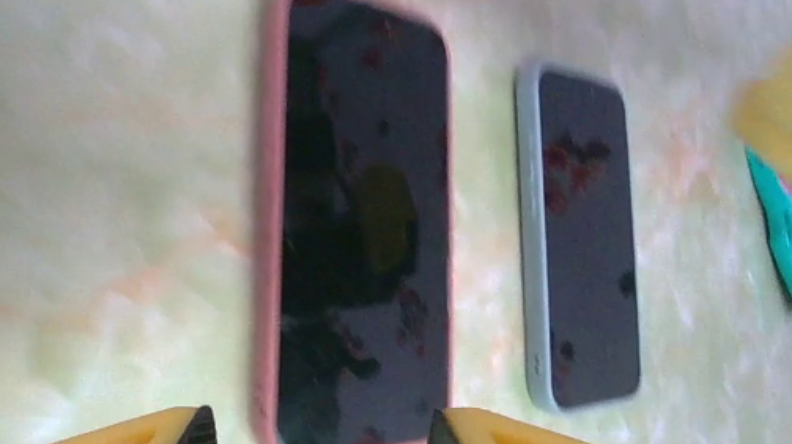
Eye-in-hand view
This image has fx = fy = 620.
Q: What's the distance from my viewpoint to the pink phone case at (270, 222), in cm?
A: That's 18.3 cm.
Q: How much do the fingers need to go left or right to get in line with the pale blue case at (580, 235), in cm?
A: Estimate: 11.0 cm right.
Q: Is the pink phone case at (270, 222) sitting left or right of the fingertips?
A: Left!
Q: The pale blue case at (580, 235): how far in front of the fingers, along the direction the hand points, in cm?
A: 16.1 cm ahead.
